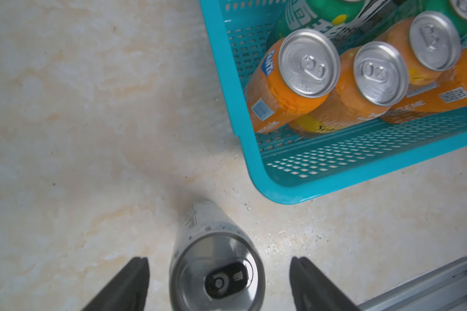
To get my fingers lined up with the tall silver can seen at 216,278, which way and how far do I move sideways? (in meters)
Answer:
Estimate: 0.002 m to the right.
I'd like to know the vertical offset, gripper frame, from my fingers' line to the tall silver can seen at 216,278. (in meters)
Answer:
0.021 m down relative to the gripper axis.
What is the depth value of the tall silver can seen at 216,278? (in meters)
Answer:
Looks like 0.109 m.
